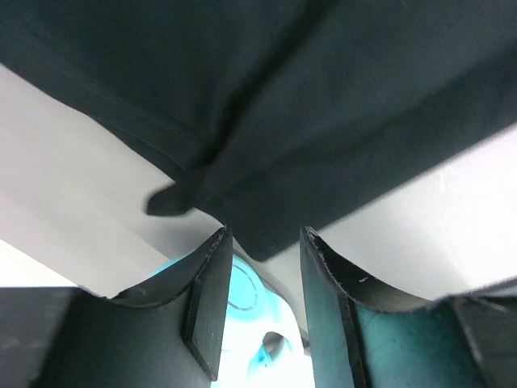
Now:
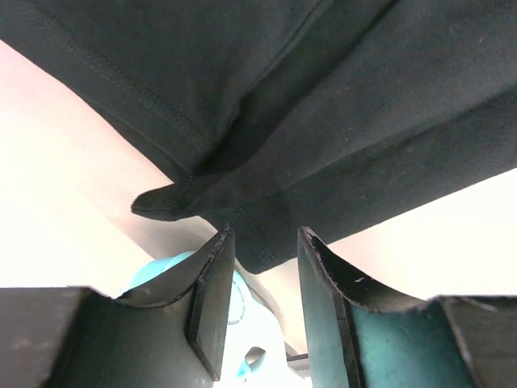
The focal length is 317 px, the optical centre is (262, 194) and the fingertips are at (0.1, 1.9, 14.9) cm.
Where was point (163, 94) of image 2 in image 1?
[159, 106]
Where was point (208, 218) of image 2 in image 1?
[212, 213]
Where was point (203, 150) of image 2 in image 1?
[197, 149]
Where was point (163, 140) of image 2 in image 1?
[163, 145]
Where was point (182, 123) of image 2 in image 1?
[178, 127]
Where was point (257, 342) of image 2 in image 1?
[272, 328]
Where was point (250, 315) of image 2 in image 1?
[263, 302]
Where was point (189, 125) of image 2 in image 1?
[184, 129]
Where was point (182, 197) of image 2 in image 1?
[185, 195]
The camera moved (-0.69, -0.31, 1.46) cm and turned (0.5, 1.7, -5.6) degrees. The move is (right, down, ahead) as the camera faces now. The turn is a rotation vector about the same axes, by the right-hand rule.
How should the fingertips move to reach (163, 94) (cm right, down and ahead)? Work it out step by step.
Match in image 1: (159, 106)
Lens distortion: small
With the camera's turn undone = (159, 106) rotated by (-0.5, -1.7, 5.6) degrees = (158, 98)
Disparity in x = 158 - 163 = -5 px, too small to triangulate
Estimated depth ≈ 14.2 cm
Right of the camera = (x - centre x) * depth / focal length = (163 - 262) * 14.2 / 317 = -4.4 cm
Down from the camera = (y - centre y) * depth / focal length = (94 - 194) * 14.2 / 317 = -4.5 cm
From the fingertips = (right, down, depth) - fingertips = (-4.4, -4.5, 14.2) - (0.1, 1.9, 14.9) = (-4.5, -6.4, -0.7) cm
Between the fingers? no
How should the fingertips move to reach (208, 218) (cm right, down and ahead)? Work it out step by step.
Match in image 1: (212, 213)
Lens distortion: small
With the camera's turn undone = (212, 213) rotated by (-0.5, -1.7, 5.6) degrees = (201, 210)
Disparity in y = 210 - 218 = -8 px, too small to triangulate
Estimated depth ≈ 18.3 cm
Right of the camera = (x - centre x) * depth / focal length = (208 - 262) * 18.3 / 317 = -3.1 cm
Down from the camera = (y - centre y) * depth / focal length = (218 - 194) * 18.3 / 317 = 1.4 cm
From the fingertips = (right, down, depth) - fingertips = (-3.1, 1.4, 18.3) - (0.1, 1.9, 14.9) = (-3.2, -0.5, 3.4) cm
Between the fingers? no
